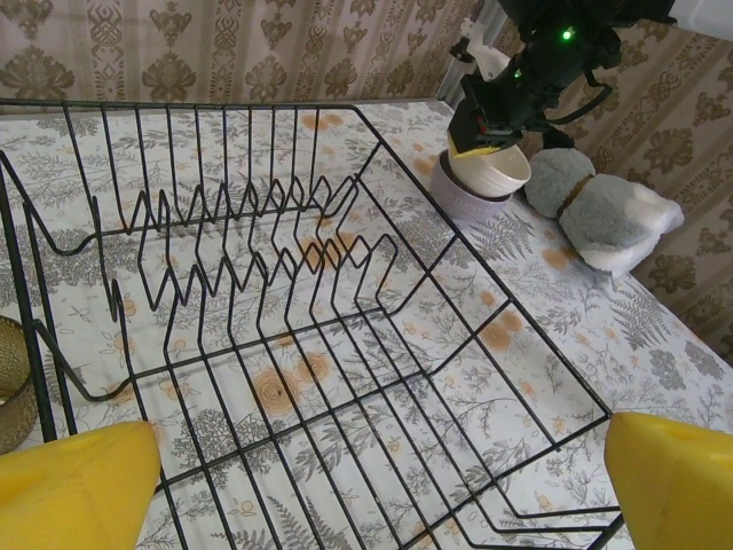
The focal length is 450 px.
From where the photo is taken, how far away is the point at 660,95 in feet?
2.180

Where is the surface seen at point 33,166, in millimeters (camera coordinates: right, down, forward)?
(-333, -108, 437)

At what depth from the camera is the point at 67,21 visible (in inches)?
18.29

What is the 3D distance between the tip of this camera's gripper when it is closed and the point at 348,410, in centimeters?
30.6

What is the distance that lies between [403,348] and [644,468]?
0.376m

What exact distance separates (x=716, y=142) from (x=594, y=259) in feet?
0.814

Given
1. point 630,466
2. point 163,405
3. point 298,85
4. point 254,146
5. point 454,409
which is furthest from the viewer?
point 298,85

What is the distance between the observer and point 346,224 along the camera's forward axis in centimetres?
54.7

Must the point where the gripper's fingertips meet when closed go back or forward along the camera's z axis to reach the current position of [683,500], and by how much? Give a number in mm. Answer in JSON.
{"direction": "back", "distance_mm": 23}

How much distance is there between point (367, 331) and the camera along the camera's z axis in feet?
1.481

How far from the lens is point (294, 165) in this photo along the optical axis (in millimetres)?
586

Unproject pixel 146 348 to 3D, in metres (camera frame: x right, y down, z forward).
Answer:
(-0.182, 0.059, 0.360)

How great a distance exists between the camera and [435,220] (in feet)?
2.024

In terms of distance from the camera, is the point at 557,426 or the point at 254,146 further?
the point at 254,146

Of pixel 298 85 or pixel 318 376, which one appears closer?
pixel 318 376

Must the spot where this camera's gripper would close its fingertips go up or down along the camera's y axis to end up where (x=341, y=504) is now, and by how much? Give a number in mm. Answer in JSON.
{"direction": "down", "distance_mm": 138}

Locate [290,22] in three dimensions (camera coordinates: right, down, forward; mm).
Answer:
(-111, -352, 615)

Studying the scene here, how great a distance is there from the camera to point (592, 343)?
0.565m

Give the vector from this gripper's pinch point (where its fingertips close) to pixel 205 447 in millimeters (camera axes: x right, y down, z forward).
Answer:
(-124, 93, 235)

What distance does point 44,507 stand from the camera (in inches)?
2.54

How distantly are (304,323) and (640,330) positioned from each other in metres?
0.482

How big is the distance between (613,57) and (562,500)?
397 mm

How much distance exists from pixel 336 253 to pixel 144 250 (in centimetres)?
19.5

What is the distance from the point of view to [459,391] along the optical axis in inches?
17.45

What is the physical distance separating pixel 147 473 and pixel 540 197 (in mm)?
703

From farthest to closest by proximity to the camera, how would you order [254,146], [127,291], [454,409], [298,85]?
[298,85] → [254,146] → [454,409] → [127,291]

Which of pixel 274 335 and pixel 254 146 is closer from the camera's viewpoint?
pixel 274 335
